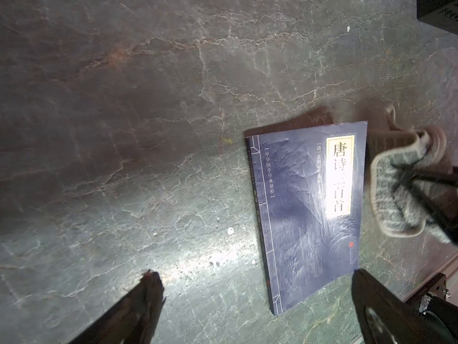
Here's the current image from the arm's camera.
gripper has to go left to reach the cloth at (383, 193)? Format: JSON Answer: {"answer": false}
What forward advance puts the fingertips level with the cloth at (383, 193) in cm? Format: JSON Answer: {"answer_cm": 13.5}
